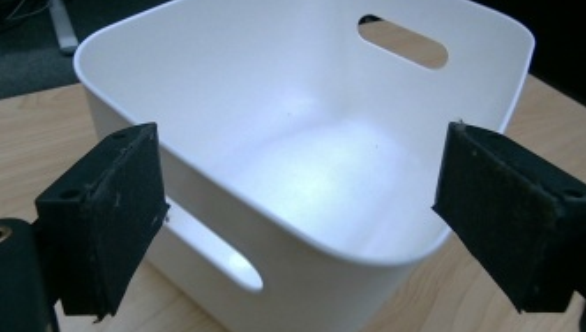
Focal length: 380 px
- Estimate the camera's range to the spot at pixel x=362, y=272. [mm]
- It's about 136mm away.
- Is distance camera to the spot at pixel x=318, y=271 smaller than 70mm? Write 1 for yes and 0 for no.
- 0
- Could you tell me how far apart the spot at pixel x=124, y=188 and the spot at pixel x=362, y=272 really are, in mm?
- Just about 88mm.
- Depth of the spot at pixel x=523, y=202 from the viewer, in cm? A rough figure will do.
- About 8cm from the camera.
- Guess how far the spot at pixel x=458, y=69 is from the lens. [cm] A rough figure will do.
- It's about 33cm away.
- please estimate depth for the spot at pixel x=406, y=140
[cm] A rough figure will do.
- The depth is 38cm.
